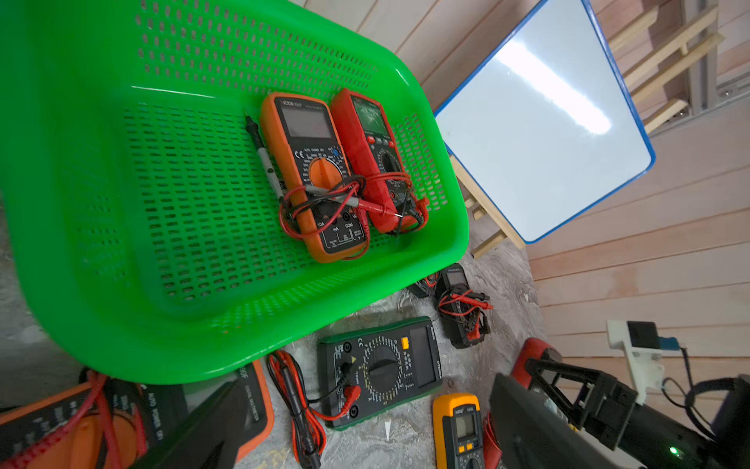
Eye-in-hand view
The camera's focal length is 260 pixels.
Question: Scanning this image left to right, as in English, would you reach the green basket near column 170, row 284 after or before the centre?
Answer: Before.

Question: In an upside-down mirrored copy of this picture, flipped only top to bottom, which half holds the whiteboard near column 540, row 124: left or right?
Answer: Right.

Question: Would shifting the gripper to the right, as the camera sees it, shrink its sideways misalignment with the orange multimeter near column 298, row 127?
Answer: No.

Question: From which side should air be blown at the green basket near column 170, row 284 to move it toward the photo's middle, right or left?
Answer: Left.

